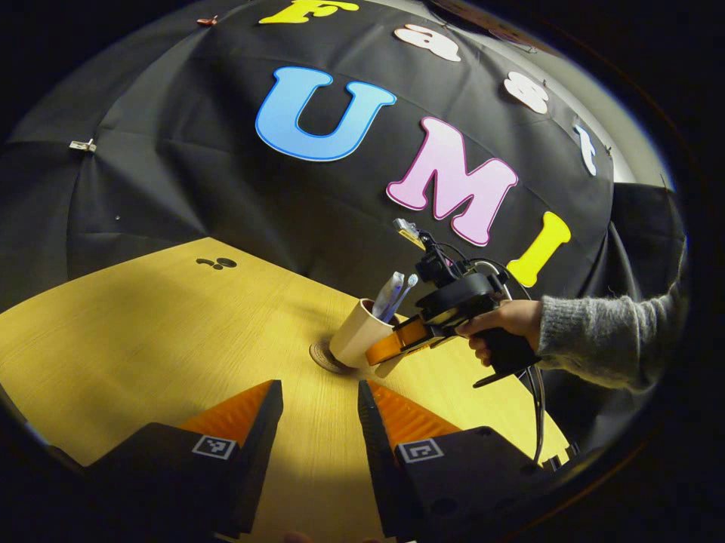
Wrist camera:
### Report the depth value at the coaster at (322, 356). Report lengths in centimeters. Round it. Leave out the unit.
37

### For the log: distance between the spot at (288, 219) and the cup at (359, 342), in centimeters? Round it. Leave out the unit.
44

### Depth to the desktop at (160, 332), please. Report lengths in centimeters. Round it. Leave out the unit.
23

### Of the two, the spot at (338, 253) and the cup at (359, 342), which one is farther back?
spot at (338, 253)

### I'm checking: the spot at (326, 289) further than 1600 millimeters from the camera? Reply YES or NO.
NO

